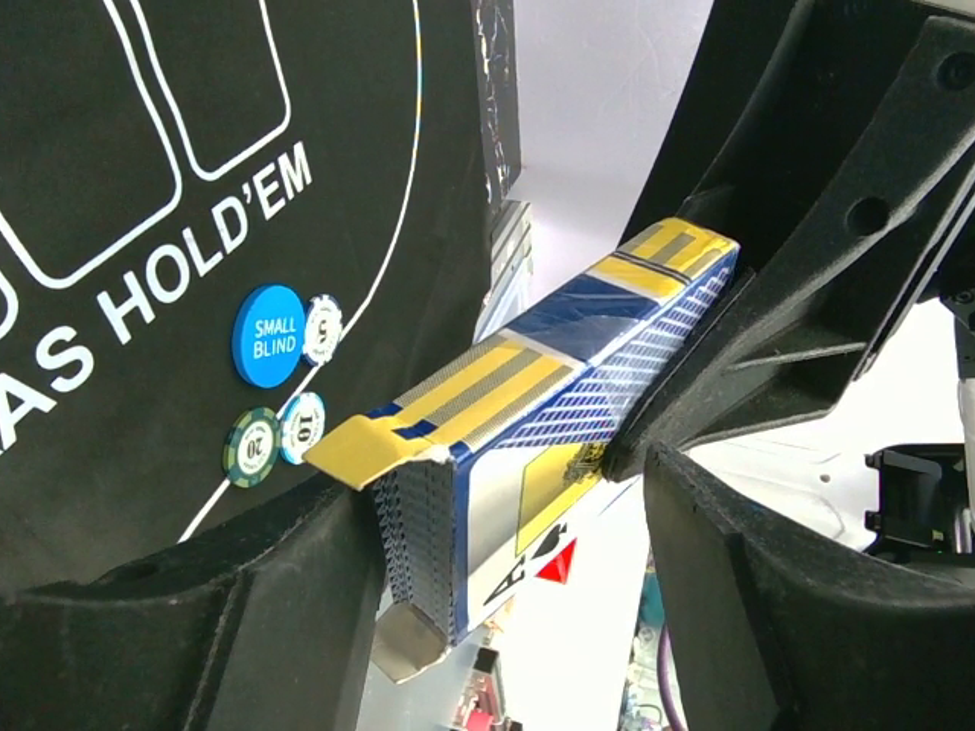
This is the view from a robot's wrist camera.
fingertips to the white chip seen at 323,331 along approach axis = 0.170 metres
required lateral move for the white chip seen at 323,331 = Left
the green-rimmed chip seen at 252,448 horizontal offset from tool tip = 0.134 metres to the left
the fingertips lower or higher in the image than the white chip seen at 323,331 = Lower
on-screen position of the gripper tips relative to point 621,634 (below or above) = Above
